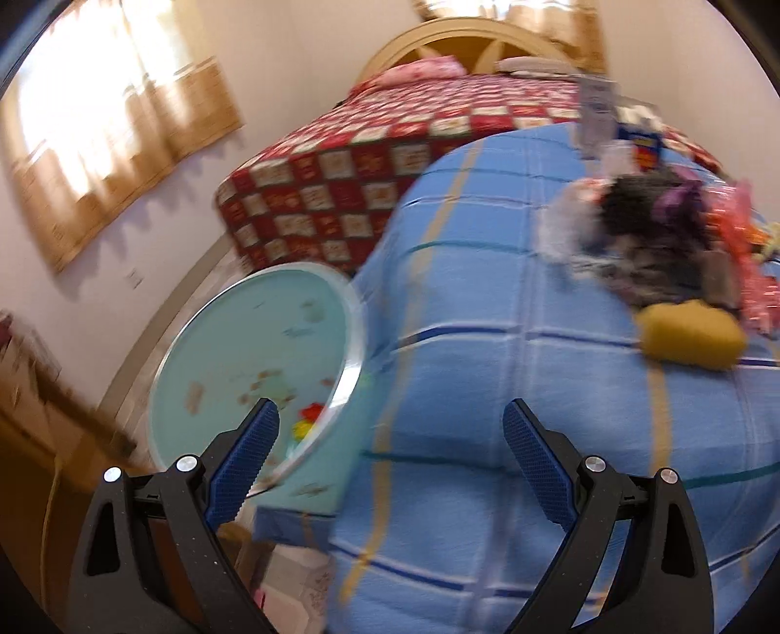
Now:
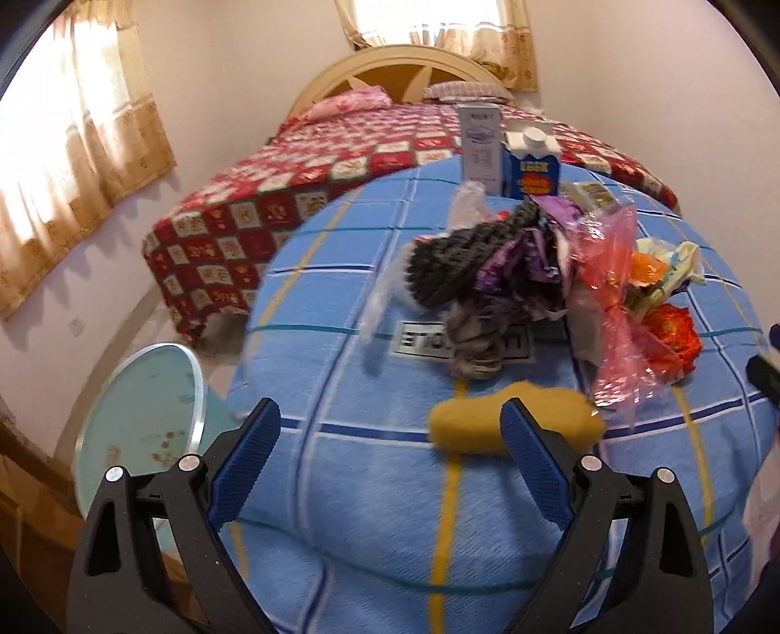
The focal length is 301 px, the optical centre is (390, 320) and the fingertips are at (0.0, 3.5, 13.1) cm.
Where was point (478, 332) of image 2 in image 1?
[651, 262]
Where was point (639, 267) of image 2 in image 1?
[752, 231]
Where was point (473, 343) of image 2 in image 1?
[649, 270]
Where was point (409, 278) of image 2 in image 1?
[602, 205]
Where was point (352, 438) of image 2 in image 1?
[568, 344]
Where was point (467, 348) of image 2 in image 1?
[646, 274]
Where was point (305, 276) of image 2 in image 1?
[460, 205]
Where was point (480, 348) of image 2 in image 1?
[656, 275]
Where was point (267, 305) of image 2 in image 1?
[428, 225]
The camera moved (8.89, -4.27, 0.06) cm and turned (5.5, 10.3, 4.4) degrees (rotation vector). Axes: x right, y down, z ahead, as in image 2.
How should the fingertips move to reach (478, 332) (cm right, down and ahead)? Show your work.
In image 1: (651, 262)
Lens distortion: too large to triangulate
Depth by eye ≈ 17.4 cm
Right of the camera = (x − centre x) × depth / focal length = (478 − 390) × 17.4 / 301 = 5.1 cm
Down from the camera = (y − centre y) × depth / focal length = (332 − 320) × 17.4 / 301 = 0.7 cm
From the fingertips = (right, down, depth) − fingertips = (5.1, 0.7, 17.4) − (0.0, 3.5, 13.1) = (5.1, -2.8, 4.3) cm
Is that point where the fingertips would close? no
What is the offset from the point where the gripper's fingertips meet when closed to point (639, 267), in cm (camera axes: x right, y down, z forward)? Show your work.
In image 1: (752, 231)
Lens distortion: too large to triangulate
Depth by eye ≈ 13.6 cm
Right of the camera ≈ 15.4 cm
Down from the camera ≈ -3.3 cm
From the fingertips = (right, down, depth) − fingertips = (15.4, -3.3, 13.6) − (0.0, 3.5, 13.1) = (15.4, -6.8, 0.5) cm
Is that point where the fingertips would close? no
